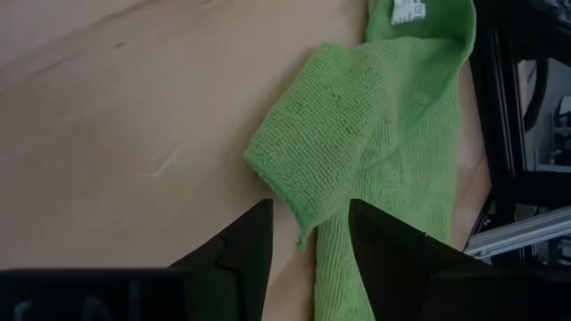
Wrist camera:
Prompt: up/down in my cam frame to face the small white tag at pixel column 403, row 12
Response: Up

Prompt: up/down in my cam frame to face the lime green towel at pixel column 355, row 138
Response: Up

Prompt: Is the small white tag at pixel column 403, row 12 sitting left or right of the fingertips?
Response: Right

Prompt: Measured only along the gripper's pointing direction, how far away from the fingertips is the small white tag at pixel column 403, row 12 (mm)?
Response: Around 114 millimeters

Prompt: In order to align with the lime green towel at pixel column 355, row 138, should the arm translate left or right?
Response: Right

